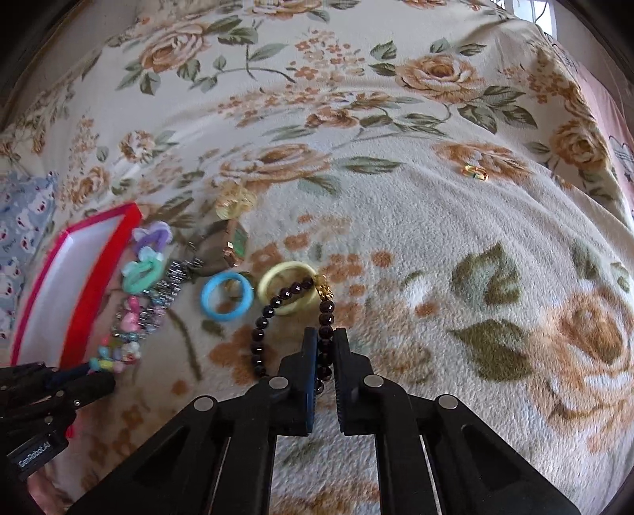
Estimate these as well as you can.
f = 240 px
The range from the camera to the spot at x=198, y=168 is 30.5 cm.
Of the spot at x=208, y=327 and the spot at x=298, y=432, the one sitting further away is the spot at x=208, y=327.
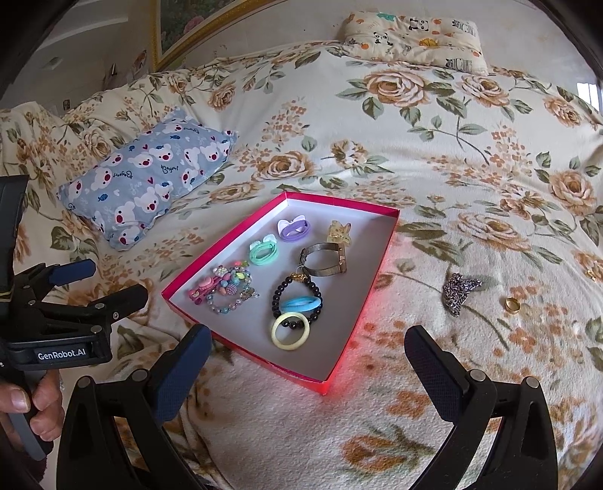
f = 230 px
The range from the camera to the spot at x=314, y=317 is 22.2 cm.
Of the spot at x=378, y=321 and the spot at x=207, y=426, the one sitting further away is the spot at x=378, y=321.
